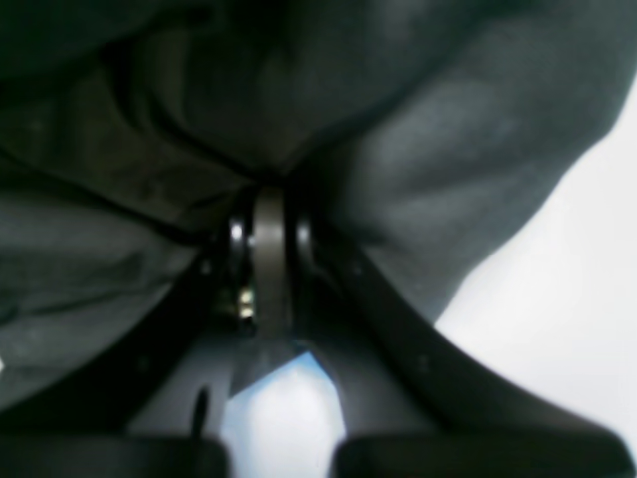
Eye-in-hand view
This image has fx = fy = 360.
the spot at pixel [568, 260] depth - 5.9 inches
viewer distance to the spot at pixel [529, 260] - 5.7 inches
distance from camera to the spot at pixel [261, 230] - 3.7 inches
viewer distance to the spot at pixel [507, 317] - 5.8 inches
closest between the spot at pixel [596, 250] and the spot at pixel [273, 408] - the spot at pixel [273, 408]
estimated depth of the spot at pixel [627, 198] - 5.9 inches
